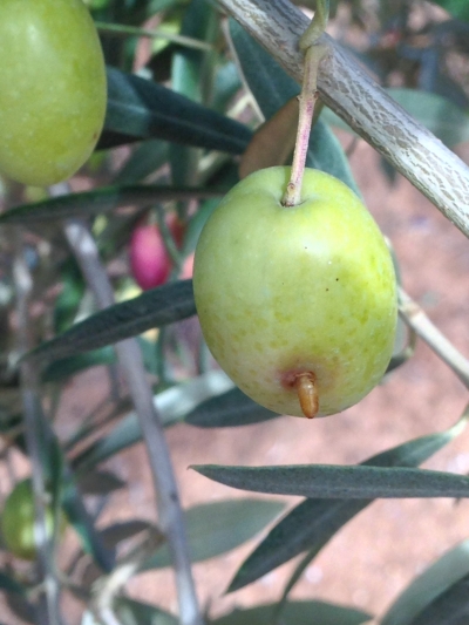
1. Any idea how far the narrow green leaf seen at x=279, y=94 is from the thin stalk seen at x=304, y=124?
Options: 38 mm | 22 mm | 113 mm | 66 mm
38 mm
2. Depth estimate for the thin stalk seen at x=304, y=124, please.
Options: 86 mm | 154 mm
86 mm
3. What's the distance from my viewpoint to the large green olive seen at x=297, y=294?
Options: 185 mm | 58 mm | 125 mm | 85 mm
85 mm
4. What's the length of the vector from the olive tree twig seen at x=145, y=421 to the sunlit leaf seen at x=219, y=528?
Options: 70 mm | 101 mm | 48 mm
48 mm
